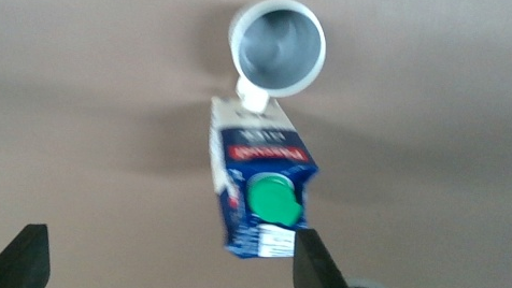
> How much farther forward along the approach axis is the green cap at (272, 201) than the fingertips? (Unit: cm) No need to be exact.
13cm along the approach axis.
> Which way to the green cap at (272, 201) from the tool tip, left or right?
For the green cap at (272, 201), it's right.
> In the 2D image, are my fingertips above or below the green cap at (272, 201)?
In the 2D image, the fingertips are below the green cap at (272, 201).
